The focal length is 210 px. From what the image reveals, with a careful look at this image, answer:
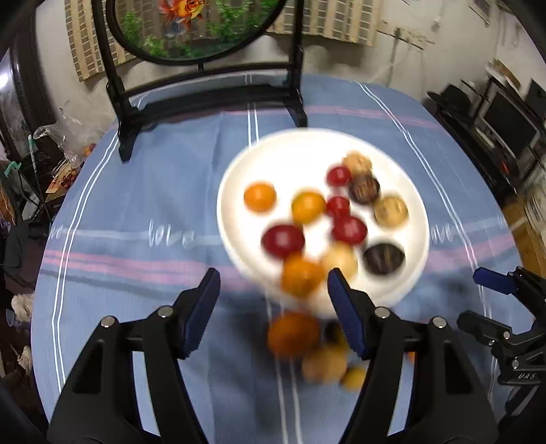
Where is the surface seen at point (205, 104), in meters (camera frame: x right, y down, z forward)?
(-0.127, -0.212, 0.341)

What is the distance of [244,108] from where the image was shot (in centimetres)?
39.0

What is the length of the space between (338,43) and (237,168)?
0.964m

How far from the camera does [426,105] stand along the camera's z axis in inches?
36.95

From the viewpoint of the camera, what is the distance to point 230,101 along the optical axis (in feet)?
1.145

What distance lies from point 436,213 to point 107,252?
0.471m

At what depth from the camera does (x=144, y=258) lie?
0.207 metres

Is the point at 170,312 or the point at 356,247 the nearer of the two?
the point at 170,312

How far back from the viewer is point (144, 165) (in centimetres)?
29.3

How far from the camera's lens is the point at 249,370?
0.155 m

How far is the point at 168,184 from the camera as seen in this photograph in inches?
10.49

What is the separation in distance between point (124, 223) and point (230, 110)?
0.292 meters

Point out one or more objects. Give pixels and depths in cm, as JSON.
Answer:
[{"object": "blue-clothed worktop", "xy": [136, 205], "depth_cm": 24.8}, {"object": "white plate", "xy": [289, 150], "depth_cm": 28.7}]

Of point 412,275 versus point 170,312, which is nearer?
point 170,312

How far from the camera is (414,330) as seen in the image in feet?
0.209

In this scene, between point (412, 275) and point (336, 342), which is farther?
point (412, 275)

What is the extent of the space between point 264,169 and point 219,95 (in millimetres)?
198

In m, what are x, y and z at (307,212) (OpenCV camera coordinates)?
(0.036, -0.004, 0.214)
